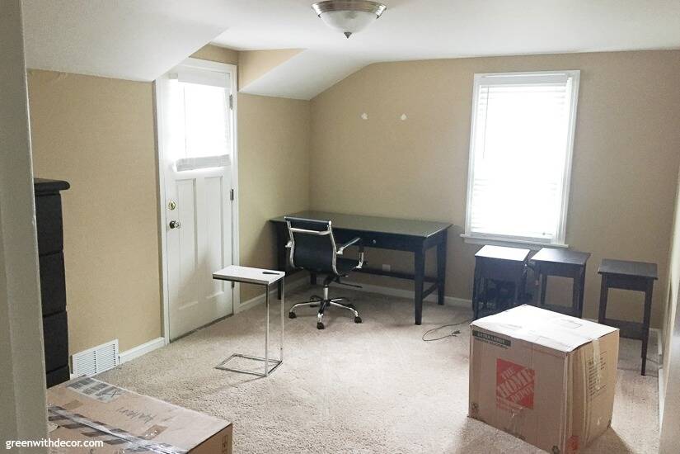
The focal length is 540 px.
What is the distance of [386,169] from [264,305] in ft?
5.65

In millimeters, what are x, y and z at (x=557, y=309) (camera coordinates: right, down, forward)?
(1661, 626, 4148)

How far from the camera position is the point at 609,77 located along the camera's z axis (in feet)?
13.9

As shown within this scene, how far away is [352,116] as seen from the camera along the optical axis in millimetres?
5266

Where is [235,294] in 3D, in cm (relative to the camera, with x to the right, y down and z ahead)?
(-91, 58, 470)

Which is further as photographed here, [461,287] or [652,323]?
[461,287]

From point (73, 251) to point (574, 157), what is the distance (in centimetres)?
376

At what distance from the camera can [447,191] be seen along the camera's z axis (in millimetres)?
4953

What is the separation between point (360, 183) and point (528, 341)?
2915 mm

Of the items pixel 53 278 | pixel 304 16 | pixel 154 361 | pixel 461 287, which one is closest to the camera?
pixel 53 278

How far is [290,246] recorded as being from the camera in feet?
15.0

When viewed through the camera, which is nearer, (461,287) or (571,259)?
(571,259)

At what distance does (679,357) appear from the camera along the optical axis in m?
1.70

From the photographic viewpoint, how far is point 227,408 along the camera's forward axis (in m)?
3.11

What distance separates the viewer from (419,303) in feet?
14.8

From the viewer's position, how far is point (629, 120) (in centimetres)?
420

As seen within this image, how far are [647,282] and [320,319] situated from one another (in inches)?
93.1

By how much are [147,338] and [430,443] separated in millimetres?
2177

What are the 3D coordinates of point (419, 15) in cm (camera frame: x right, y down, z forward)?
(44, -118, 304)

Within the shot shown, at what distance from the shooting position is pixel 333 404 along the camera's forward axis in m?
3.18

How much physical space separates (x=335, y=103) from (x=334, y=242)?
5.41ft

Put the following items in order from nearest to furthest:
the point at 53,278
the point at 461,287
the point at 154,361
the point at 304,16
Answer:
the point at 53,278
the point at 304,16
the point at 154,361
the point at 461,287
